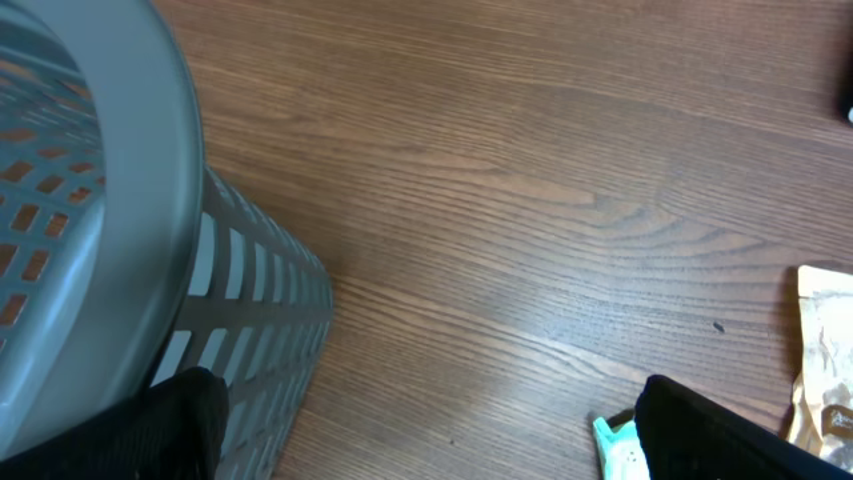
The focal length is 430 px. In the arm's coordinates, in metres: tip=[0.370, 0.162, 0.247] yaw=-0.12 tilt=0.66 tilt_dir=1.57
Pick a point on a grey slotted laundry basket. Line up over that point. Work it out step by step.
Grey slotted laundry basket: pixel (149, 260)
Spot straight below the gripper: (454, 347)
Gap right in the picture ≈ -0.051 m
Gap up in the picture ≈ 0.026 m
Picture right, in the arm's axes = (cos(yaw), sin(yaw)) = (cos(-0.12), sin(-0.12)) = (0.993, -0.120)
Picture up, in the arm's axes = (-sin(yaw), cos(yaw)) = (0.120, 0.993)
Move = gap right · picture right + gap up · picture up = -0.051 · (0.993, -0.120) + 0.026 · (0.120, 0.993) = (-0.048, 0.032) m
New position = tip + move = (0.370, 0.162) + (-0.048, 0.032) = (0.322, 0.194) m
Distance to move = √((-0.048)² + 0.032²) = 0.058 m
Lined up already (within 0.02 m)? 0.058 ≥ 0.02, so no
